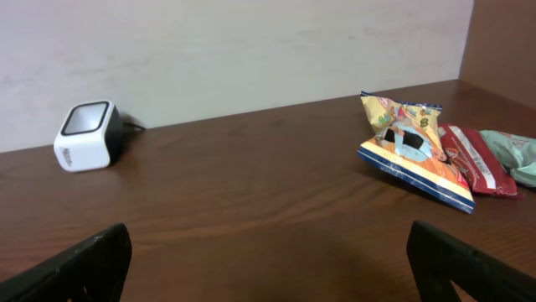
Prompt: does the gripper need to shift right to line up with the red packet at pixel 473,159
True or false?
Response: true

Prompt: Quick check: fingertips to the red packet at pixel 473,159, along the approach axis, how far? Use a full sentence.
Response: Along the tool axis, the red packet at pixel 473,159 sits beyond the tool tip by 0.239 m.

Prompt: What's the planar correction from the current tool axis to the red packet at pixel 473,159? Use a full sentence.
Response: Aligning the claw with the red packet at pixel 473,159 in the end effector's frame takes 0.265 m right and 0.084 m down.

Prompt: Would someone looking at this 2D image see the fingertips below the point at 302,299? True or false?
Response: False.

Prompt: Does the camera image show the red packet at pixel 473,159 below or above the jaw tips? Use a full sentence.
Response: In the camera image, the red packet at pixel 473,159 is above the jaw tips.

